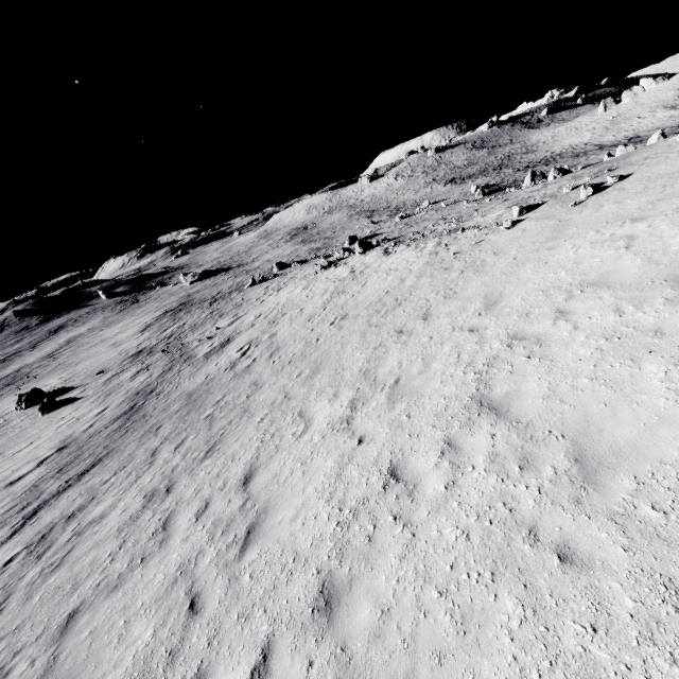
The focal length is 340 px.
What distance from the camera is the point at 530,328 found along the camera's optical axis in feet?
25.3

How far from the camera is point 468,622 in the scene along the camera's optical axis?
3.87 m

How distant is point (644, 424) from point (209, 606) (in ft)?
23.9

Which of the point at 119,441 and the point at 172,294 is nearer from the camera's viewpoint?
the point at 119,441

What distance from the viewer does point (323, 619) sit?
185 inches

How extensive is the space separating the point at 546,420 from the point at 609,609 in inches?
103

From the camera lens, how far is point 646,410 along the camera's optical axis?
482 centimetres

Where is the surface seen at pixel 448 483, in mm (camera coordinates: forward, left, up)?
(5492, -1759, -2326)

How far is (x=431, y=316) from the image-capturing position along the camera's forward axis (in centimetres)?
1093

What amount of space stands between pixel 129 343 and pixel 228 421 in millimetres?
31169

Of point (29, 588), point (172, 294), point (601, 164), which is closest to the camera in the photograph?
point (29, 588)

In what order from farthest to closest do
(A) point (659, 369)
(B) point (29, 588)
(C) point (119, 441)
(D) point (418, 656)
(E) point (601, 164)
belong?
(E) point (601, 164), (C) point (119, 441), (B) point (29, 588), (A) point (659, 369), (D) point (418, 656)

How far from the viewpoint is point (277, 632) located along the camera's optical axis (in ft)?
15.9

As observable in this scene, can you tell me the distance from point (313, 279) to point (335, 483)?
76.3 ft

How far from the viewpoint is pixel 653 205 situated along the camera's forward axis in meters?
9.27

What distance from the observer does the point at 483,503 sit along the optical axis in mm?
4922

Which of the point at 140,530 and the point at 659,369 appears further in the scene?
the point at 140,530

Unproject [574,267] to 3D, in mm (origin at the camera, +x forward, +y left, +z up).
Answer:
(8805, -6094, 1857)

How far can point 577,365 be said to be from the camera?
613cm

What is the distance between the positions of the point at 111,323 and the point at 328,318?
53.5m

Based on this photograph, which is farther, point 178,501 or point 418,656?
point 178,501

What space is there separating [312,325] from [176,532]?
1046 cm

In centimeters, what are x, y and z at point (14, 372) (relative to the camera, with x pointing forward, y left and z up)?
(4275, 4095, -421)
